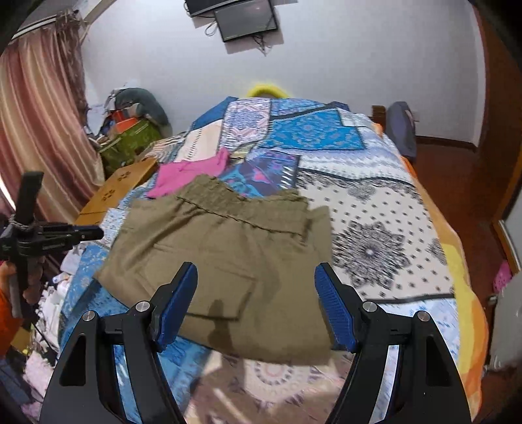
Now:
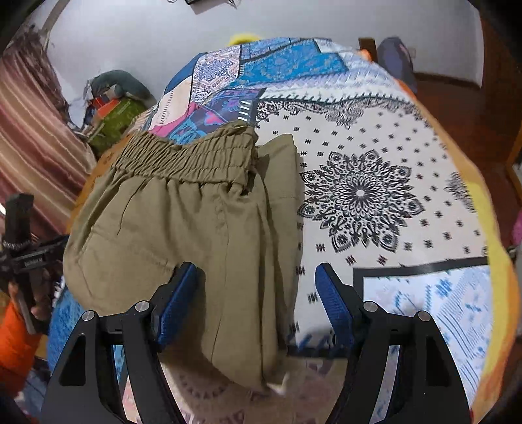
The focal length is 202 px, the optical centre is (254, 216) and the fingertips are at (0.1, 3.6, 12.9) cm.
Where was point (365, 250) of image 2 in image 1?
[371, 288]
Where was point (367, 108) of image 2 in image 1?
[378, 187]
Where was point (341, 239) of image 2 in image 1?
[356, 281]
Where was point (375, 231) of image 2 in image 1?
[378, 276]
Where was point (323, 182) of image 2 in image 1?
[345, 242]
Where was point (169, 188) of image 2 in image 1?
[245, 229]
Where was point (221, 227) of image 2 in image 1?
[288, 263]
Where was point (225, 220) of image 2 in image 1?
[291, 258]
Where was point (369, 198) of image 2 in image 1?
[374, 255]
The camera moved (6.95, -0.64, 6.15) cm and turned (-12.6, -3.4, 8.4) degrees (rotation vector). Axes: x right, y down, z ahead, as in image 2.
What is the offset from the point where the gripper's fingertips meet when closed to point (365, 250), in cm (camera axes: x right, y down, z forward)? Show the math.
Match in image 1: (371, 288)
Lens distortion: too large to triangulate
Depth ≈ 12.5 cm
Right of the camera ≈ 7.8 cm
Down from the camera ≈ 2.4 cm
From the fingertips = (right, down, depth) - fingertips = (7.8, 2.4, 12.5) - (0.1, 3.6, 12.9) = (7.7, -1.2, -0.4) cm
Would the fingertips close on that exact spot? no
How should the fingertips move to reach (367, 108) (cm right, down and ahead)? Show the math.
Match in image 1: (378, 187)
Lens distortion: large, but it has little effect on this depth
Corrected for the turn = (378, 187) rotated by (12.6, 3.4, -8.4) degrees = (395, 116)
Shift in x = 395 - 367 = 28 px
Pixels from centre = 395 - 254 = 141 px
Depth = (focal length * move right - pixels from centre * move ahead) / shift = (202 * 6.95 - 141 * 6.15) / 28 = (1403.9 - 867.15) / 28 = 536.75 / 28 = 19.2 cm
Right of the camera ≈ 13.7 cm
Down from the camera ≈ -13.2 cm
From the fingertips = (right, down, depth) - fingertips = (13.7, -13.2, 19.2) - (0.1, 3.6, 12.9) = (13.6, -16.8, 6.3) cm
Would the fingertips close on that exact spot? no
